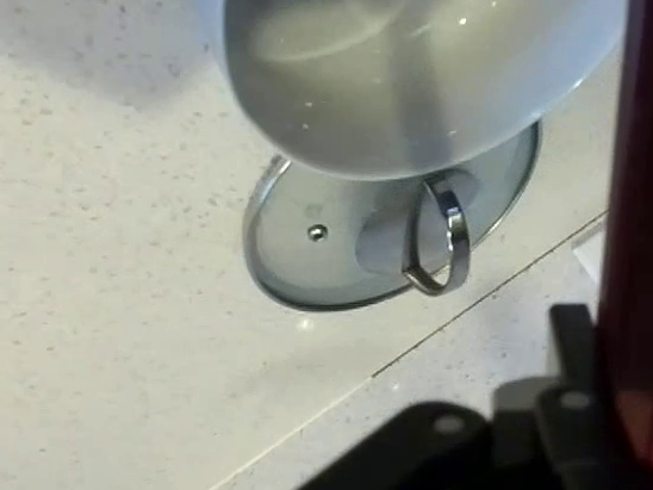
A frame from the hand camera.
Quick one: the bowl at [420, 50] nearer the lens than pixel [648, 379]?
no
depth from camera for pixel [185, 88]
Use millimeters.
approx. 360 mm
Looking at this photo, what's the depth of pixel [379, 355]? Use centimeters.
approx. 60.5 cm
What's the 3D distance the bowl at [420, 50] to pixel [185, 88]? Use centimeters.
approx. 9.8 cm
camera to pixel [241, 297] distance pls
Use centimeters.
approx. 48.2 cm
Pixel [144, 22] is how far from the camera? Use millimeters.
approx. 329 mm
